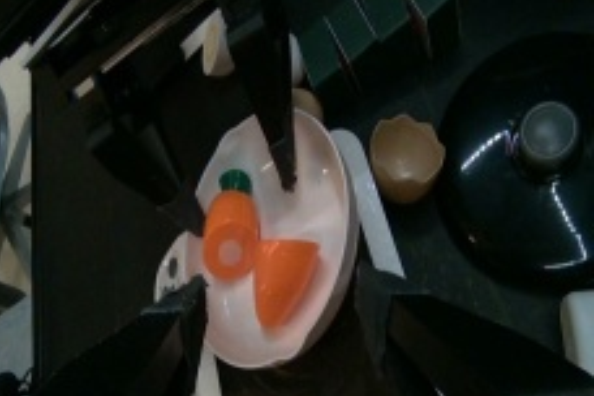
Question: How much jaw opening does the brown half shell require (metres)? Number only.
Answer: 0.036

Question: Estimate depth: the brown half shell. (in metres) Number only.
Answer: 0.212

